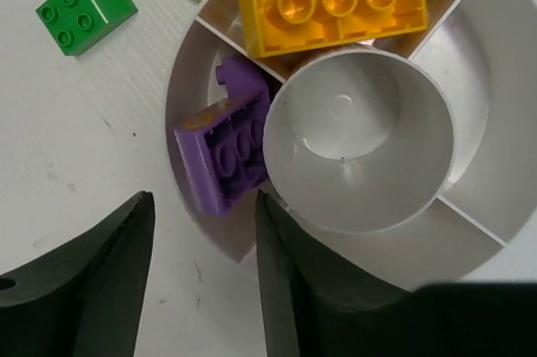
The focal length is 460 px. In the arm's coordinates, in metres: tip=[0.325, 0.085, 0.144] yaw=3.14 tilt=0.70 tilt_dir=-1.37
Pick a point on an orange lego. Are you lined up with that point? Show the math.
Orange lego: at (305, 1)
Going straight down, the gripper lands at: (212, 190)
Offset right in the picture ≈ 0.030 m
Offset up in the picture ≈ 0.065 m
Picture right, in the arm's axes = (cos(yaw), sin(yaw)) = (cos(3.14), sin(3.14)) = (-1.000, 0.002)
Picture up, in the arm's axes = (-sin(yaw), cos(yaw)) = (-0.002, -1.000)
Move = offset right * picture right + offset up * picture up = 0.030 * (-1.000, 0.002) + 0.065 * (-0.002, -1.000) = (-0.030, -0.065) m
New position = tip + move = (0.325, 0.085) + (-0.030, -0.065) = (0.295, 0.020) m
Distance to move = sqrt((-0.030)^2 + (-0.065)^2) = 0.072 m
Lined up (within 0.02 m)? 0.072 >= 0.02, so no
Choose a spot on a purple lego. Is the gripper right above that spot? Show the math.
Purple lego: at (218, 141)
Going straight down, the gripper lands at: (212, 190)
Offset right in the picture ≈ 0.001 m
Offset up in the picture ≈ 0.016 m
Picture right, in the arm's axes = (cos(yaw), sin(yaw)) = (cos(3.14), sin(3.14)) = (-1.000, 0.002)
Picture up, in the arm's axes = (-sin(yaw), cos(yaw)) = (-0.002, -1.000)
Move = offset right * picture right + offset up * picture up = 0.001 * (-1.000, 0.002) + 0.016 * (-0.002, -1.000) = (-0.001, -0.016) m
New position = tip + move = (0.325, 0.085) + (-0.001, -0.016) = (0.324, 0.069) m
Distance to move = sqrt((-0.001)^2 + (-0.016)^2) = 0.016 m
Lined up (within 0.02 m)? 0.016 < 0.02, so yes
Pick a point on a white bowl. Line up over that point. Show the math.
White bowl: at (486, 48)
Going straight down, the gripper lands at: (212, 190)
Offset right in the picture ≈ 0.104 m
Offset up in the picture ≈ 0.051 m
Picture right, in the arm's axes = (cos(yaw), sin(yaw)) = (cos(3.14), sin(3.14)) = (-1.000, 0.002)
Picture up, in the arm's axes = (-sin(yaw), cos(yaw)) = (-0.002, -1.000)
Move = offset right * picture right + offset up * picture up = 0.104 * (-1.000, 0.002) + 0.051 * (-0.002, -1.000) = (-0.104, -0.051) m
New position = tip + move = (0.325, 0.085) + (-0.104, -0.051) = (0.221, 0.034) m
Distance to move = sqrt((-0.104)^2 + (-0.051)^2) = 0.116 m
Lined up to begin with (within 0.02 m)? 0.116 >= 0.02, so no
